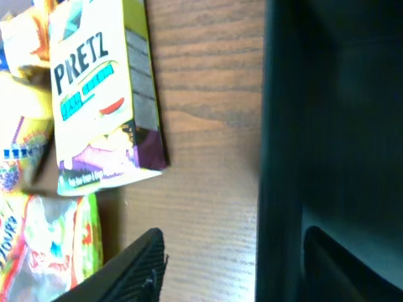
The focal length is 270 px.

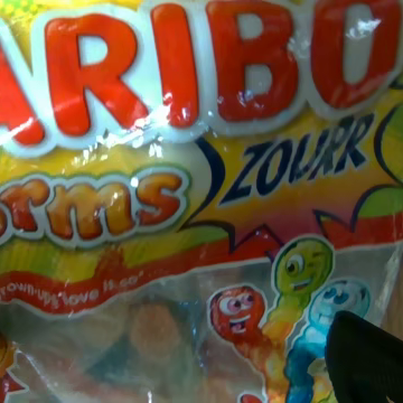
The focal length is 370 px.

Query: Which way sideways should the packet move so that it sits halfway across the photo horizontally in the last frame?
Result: Right
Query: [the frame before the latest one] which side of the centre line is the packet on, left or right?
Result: Left
